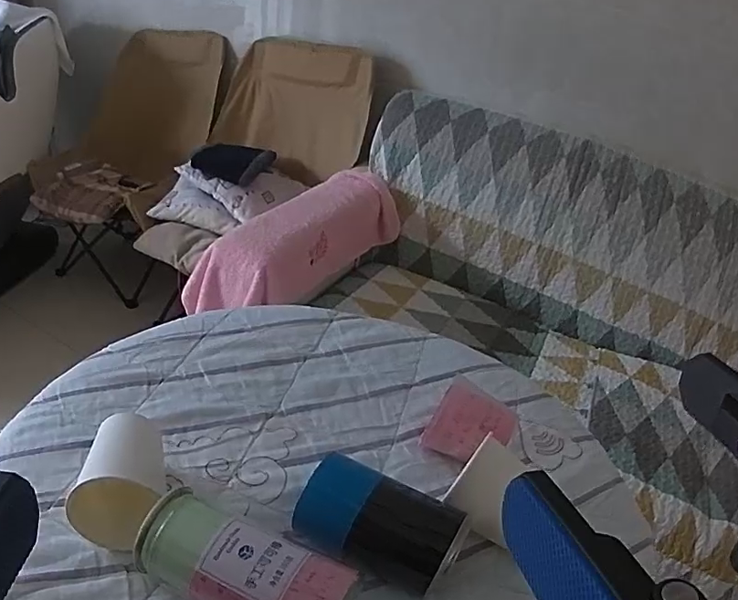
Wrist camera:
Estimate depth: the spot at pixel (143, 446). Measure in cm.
37.2 cm

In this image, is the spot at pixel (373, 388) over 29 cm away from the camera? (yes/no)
yes

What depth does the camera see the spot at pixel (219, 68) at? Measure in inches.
72.1 in

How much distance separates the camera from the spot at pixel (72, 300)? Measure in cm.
182.6 cm

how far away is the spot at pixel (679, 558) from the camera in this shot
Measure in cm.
86.6 cm

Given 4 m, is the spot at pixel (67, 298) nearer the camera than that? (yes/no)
yes

